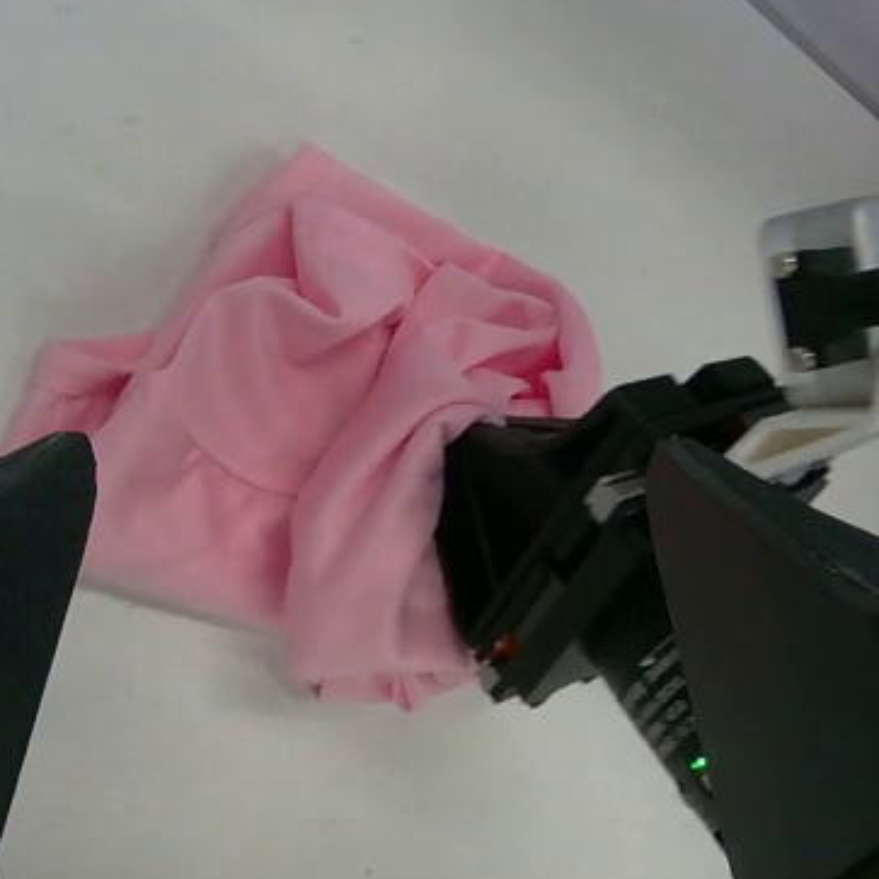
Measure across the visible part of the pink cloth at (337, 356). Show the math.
Physical span ≈ 17.3 cm
Endpoints: (206, 614), (413, 209)
Span in the image = sqrt((413 - 206)^2 + (614 - 209)^2) = 455 px
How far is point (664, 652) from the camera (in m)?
0.214
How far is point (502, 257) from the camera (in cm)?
39.7
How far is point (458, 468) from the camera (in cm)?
28.7
